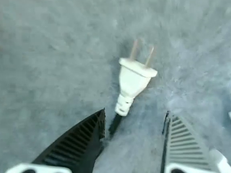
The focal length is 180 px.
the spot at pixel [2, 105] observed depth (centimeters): 16
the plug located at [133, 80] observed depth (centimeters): 13
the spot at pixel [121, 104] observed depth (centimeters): 13
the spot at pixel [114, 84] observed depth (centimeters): 14
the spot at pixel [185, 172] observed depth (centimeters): 7
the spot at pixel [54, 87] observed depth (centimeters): 15
